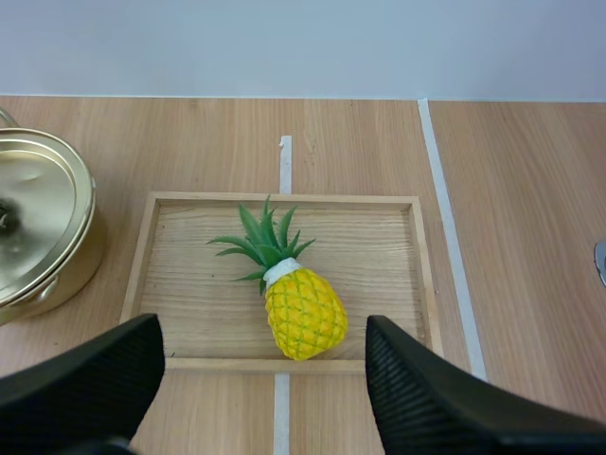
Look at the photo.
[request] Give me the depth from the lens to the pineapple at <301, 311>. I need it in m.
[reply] 0.265 m
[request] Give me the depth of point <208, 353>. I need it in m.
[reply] 0.305 m
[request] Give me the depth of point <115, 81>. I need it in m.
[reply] 0.424 m
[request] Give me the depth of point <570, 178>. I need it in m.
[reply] 0.403 m
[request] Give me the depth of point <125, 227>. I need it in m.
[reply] 0.365 m
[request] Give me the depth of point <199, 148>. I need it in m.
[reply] 0.411 m
